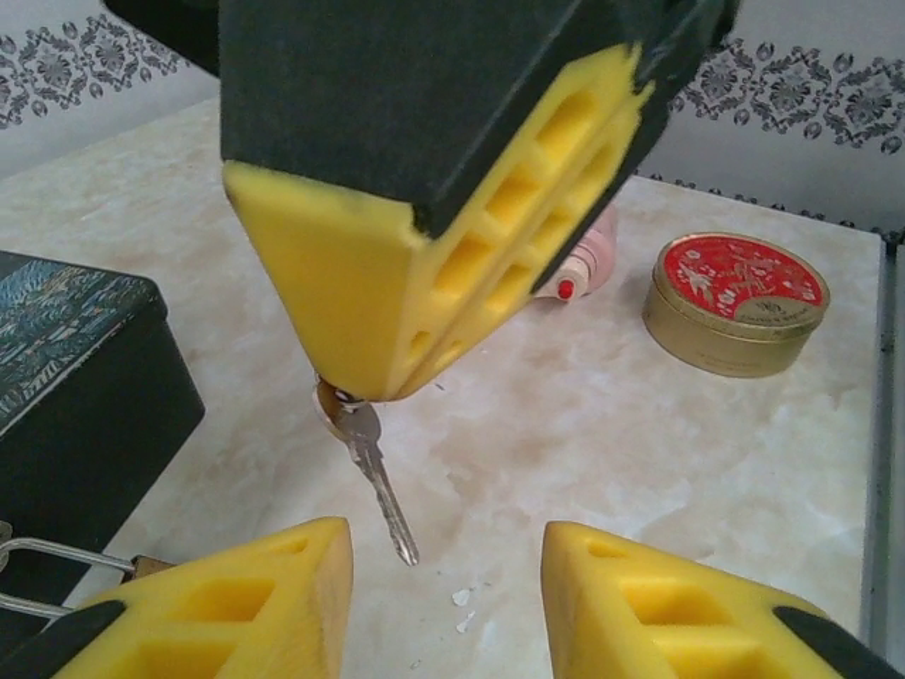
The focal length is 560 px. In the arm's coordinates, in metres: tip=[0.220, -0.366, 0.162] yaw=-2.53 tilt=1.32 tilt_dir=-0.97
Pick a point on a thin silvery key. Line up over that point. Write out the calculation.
Thin silvery key: at (349, 418)
Spot straight below the gripper: below the picture
Offset right in the picture: about -0.018 m
Offset up in the picture: about 0.015 m
Picture right, in the arm's axes = (cos(yaw), sin(yaw)) = (cos(-2.53), sin(-2.53)) = (-0.819, -0.574)
Picture up, in the arm's axes = (-sin(yaw), cos(yaw)) = (0.574, -0.819)
Move = offset right * picture right + offset up * picture up = -0.018 * (-0.819, -0.574) + 0.015 * (0.574, -0.819) = (0.023, -0.002) m
Goal = tip + move = (0.220, -0.366) + (0.023, -0.002) = (0.243, -0.368) m
Length of the move = sqrt(0.023^2 + (-0.002)^2) = 0.023 m
Already lined up (within 0.02 m)? 0.023 >= 0.02, so no
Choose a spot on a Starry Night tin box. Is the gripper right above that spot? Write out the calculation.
Starry Night tin box: at (102, 403)
Spot straight below the gripper: below the picture
Offset right in the picture: about -0.142 m
Offset up in the picture: about 0.108 m
Picture right, in the arm's axes = (cos(yaw), sin(yaw)) = (cos(-2.53), sin(-2.53)) = (-0.819, -0.574)
Picture up, in the arm's axes = (-sin(yaw), cos(yaw)) = (0.574, -0.819)
Move = offset right * picture right + offset up * picture up = -0.142 * (-0.819, -0.574) + 0.108 * (0.574, -0.819) = (0.178, -0.007) m
Goal = tip + move = (0.220, -0.366) + (0.178, -0.007) = (0.398, -0.373) m
Length of the move = sqrt(0.178^2 + (-0.007)^2) = 0.178 m
Lined up (within 0.02 m)? 0.178 >= 0.02, so no
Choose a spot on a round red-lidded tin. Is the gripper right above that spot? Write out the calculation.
Round red-lidded tin: at (737, 304)
Spot straight below the gripper: below the picture
Offset right in the picture: about 0.167 m
Offset up in the picture: about 0.207 m
Picture right, in the arm's axes = (cos(yaw), sin(yaw)) = (cos(-2.53), sin(-2.53)) = (-0.819, -0.574)
Picture up, in the arm's axes = (-sin(yaw), cos(yaw)) = (0.574, -0.819)
Move = offset right * picture right + offset up * picture up = 0.167 * (-0.819, -0.574) + 0.207 * (0.574, -0.819) = (-0.018, -0.265) m
Goal = tip + move = (0.220, -0.366) + (-0.018, -0.265) = (0.202, -0.631) m
Length of the move = sqrt((-0.018)^2 + (-0.265)^2) = 0.266 m
Lined up (within 0.02 m)? 0.266 >= 0.02, so no
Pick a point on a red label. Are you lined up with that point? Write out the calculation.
Red label: at (721, 272)
Spot straight below the gripper: below the picture
Offset right in the picture: about 0.170 m
Offset up in the picture: about 0.239 m
Picture right, in the arm's axes = (cos(yaw), sin(yaw)) = (cos(-2.53), sin(-2.53)) = (-0.819, -0.574)
Picture up, in the arm's axes = (-sin(yaw), cos(yaw)) = (0.574, -0.819)
Move = offset right * picture right + offset up * picture up = 0.170 * (-0.819, -0.574) + 0.239 * (0.574, -0.819) = (-0.002, -0.293) m
Goal = tip + move = (0.220, -0.366) + (-0.002, -0.293) = (0.218, -0.659) m
Length of the move = sqrt((-0.002)^2 + (-0.293)^2) = 0.293 m
Lined up (within 0.02 m)? 0.293 >= 0.02, so no
